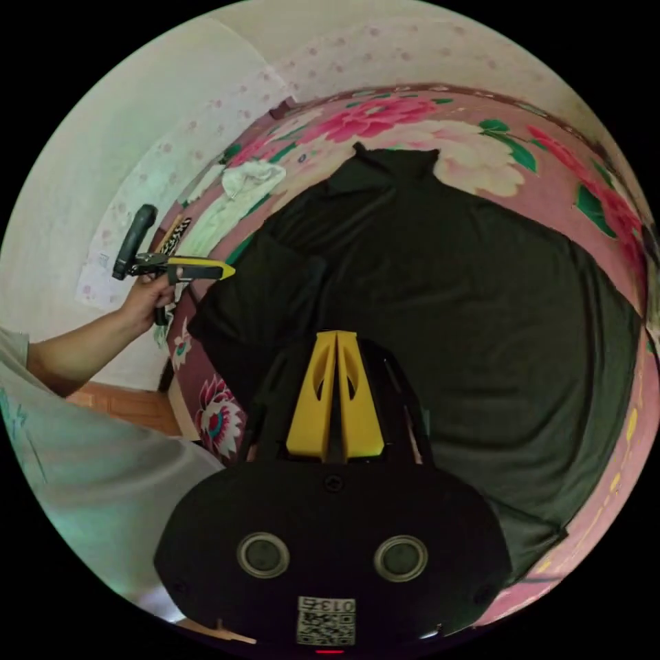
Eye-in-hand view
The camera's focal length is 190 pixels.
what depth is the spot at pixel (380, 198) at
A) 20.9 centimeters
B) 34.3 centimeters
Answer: B) 34.3 centimeters
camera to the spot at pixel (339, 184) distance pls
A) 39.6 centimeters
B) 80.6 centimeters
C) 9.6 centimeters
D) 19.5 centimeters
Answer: A) 39.6 centimeters
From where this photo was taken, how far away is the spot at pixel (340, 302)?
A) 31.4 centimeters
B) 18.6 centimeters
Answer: A) 31.4 centimeters
